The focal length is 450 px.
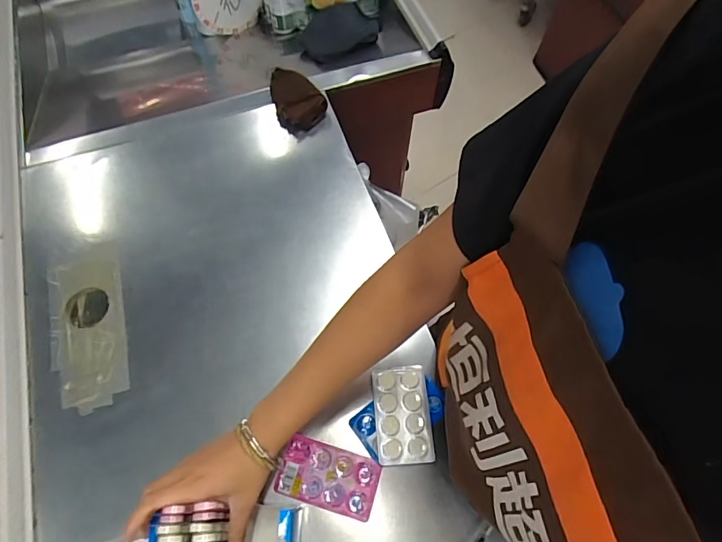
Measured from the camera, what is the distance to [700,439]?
0.634ft

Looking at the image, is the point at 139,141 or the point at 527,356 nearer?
the point at 527,356

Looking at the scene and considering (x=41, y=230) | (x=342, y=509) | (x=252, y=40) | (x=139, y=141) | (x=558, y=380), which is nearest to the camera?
(x=558, y=380)

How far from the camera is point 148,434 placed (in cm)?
54.0

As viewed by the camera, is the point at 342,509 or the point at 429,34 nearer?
the point at 342,509

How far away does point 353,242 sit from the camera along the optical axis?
64.9cm

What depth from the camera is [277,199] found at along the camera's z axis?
2.254ft

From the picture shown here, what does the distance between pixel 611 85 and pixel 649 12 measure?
1.30 inches

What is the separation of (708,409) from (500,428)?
144 mm

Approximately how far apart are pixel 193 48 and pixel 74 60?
0.308 m

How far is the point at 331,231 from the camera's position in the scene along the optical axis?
660mm

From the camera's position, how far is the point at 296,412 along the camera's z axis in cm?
43.6

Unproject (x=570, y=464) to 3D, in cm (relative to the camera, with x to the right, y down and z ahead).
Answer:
(11.9, 11.0, 25.7)

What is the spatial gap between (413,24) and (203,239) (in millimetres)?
722

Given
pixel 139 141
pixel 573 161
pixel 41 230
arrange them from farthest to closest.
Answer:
pixel 139 141 → pixel 41 230 → pixel 573 161

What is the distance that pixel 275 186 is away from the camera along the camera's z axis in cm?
69.9

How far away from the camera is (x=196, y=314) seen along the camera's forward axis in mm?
601

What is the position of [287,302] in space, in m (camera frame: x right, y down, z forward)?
(-0.100, 0.043, 0.607)

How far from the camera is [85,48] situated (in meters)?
1.079

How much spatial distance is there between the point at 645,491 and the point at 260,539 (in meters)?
0.407

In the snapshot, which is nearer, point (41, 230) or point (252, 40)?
point (41, 230)

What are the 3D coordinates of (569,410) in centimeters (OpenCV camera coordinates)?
(11.8, 7.9, 25.5)

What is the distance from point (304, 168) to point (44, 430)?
19.44 inches
